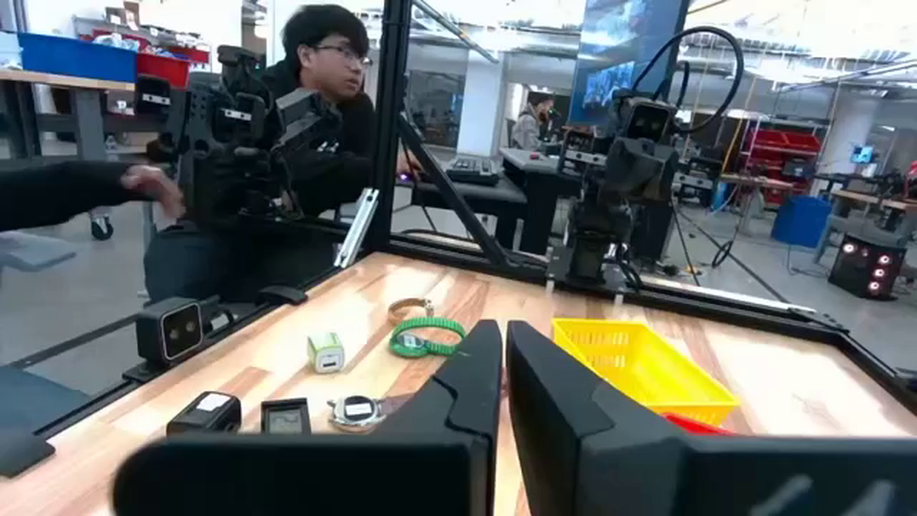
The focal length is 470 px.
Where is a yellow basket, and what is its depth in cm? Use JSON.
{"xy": [619, 349], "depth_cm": 49.4}
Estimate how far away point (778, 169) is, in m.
4.18
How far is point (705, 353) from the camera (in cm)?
59.5
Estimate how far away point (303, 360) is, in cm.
45.6
